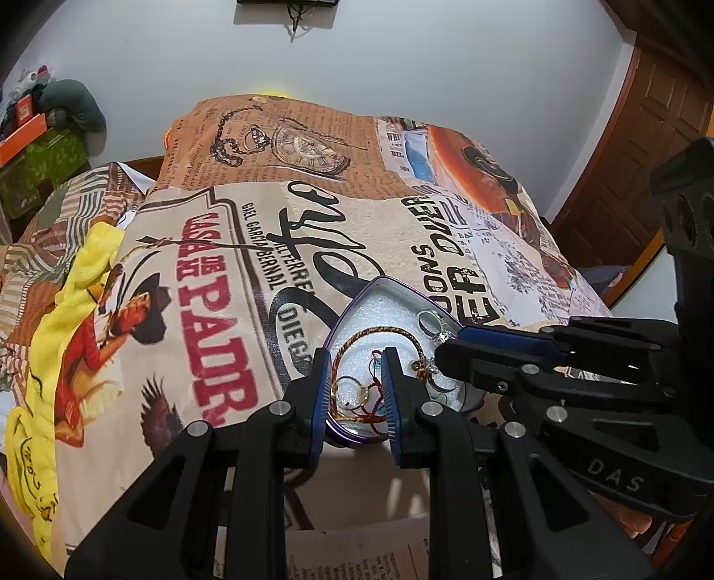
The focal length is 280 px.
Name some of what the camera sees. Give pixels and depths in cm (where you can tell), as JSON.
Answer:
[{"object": "yellow cloth", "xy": [89, 268]}, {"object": "braided brown bracelet", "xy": [379, 331]}, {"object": "heart-shaped purple tin", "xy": [361, 299], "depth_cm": 16.3}, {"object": "wooden door", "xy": [647, 147]}, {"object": "bedspread", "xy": [214, 277], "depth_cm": 17.2}]

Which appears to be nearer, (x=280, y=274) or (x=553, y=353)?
(x=553, y=353)

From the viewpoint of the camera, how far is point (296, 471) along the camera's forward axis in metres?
0.12

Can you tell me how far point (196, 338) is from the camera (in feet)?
0.48

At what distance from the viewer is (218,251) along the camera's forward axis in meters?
0.20

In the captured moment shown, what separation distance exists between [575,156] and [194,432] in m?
2.36

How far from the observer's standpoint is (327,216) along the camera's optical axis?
26.9 cm

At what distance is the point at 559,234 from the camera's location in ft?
5.54

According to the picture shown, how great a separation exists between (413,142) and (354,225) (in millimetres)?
417

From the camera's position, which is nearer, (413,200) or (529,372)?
(529,372)

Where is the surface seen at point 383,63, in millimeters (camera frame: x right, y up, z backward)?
(116, 987, -907)

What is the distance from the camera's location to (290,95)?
0.96m

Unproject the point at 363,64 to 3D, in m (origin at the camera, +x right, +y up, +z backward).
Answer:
(0.025, 0.969, -0.903)

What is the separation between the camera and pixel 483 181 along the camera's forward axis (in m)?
0.52

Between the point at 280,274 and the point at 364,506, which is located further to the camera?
the point at 280,274

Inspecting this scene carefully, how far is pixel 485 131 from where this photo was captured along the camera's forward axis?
1240 millimetres

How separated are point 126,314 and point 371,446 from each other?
0.18m

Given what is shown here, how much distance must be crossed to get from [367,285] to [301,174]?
0.764 feet
